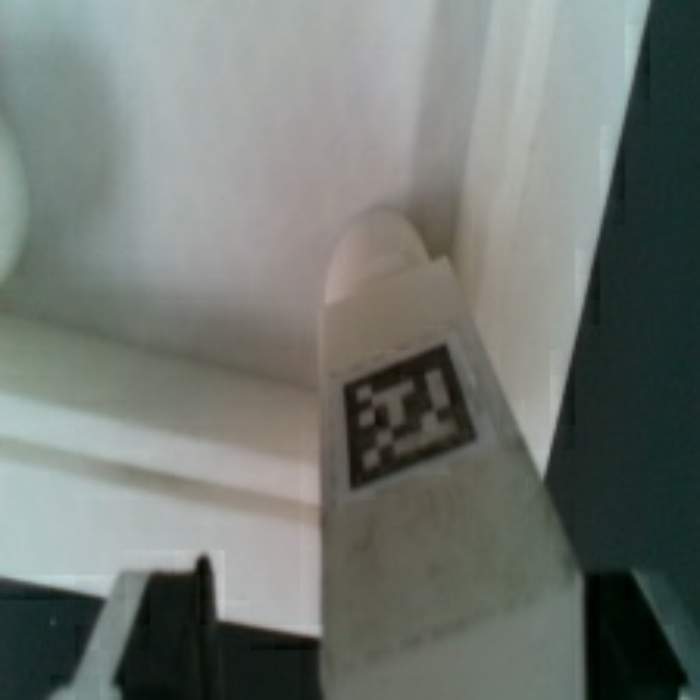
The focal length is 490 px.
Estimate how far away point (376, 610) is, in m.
0.064
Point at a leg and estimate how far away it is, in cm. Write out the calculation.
Location: (407, 439)
Edge pixels: (320, 460), (529, 456)
Size in pixels = √((529 − 320)² + (460 − 456)²) = 209 px
True size ≈ 3.3 cm
Distance from the camera = focal length × true size ÷ size in pixels = 490 × 3.3 ÷ 209 = 7.7 cm
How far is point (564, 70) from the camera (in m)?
0.111
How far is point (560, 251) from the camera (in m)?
0.119
